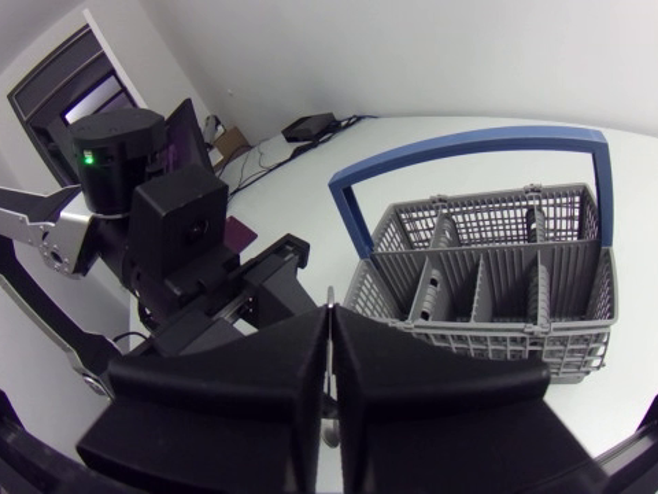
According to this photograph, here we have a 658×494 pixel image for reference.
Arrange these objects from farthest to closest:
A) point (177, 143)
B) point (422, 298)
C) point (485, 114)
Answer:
point (177, 143) → point (485, 114) → point (422, 298)

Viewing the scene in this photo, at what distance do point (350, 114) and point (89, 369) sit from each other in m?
1.08

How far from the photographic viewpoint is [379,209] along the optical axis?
0.56m

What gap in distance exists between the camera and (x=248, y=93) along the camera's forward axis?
1.59 meters

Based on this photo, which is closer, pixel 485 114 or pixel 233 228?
pixel 485 114

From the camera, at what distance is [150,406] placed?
0.04 m

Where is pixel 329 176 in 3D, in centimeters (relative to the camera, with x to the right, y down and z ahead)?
(0.2, -17.9, 77.7)

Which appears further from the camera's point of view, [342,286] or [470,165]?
[470,165]

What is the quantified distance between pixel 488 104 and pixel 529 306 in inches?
23.62

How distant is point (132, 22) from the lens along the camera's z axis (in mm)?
1702

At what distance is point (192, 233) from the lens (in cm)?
14.7

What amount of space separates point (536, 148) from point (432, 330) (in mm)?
140

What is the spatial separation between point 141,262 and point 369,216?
0.46 metres

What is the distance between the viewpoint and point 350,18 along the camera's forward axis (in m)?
0.70

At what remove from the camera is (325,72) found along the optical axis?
973mm

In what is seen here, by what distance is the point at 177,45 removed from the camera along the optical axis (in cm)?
182.3

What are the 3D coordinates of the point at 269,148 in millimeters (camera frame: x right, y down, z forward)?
(-267, -434, 1322)

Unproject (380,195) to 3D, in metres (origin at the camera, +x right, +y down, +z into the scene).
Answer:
(0.100, -0.100, 0.595)

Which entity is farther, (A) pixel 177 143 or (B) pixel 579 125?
(A) pixel 177 143

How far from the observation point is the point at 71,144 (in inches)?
5.67

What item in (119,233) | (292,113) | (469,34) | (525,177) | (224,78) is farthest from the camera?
(224,78)

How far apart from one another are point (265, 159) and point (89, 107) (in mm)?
3208
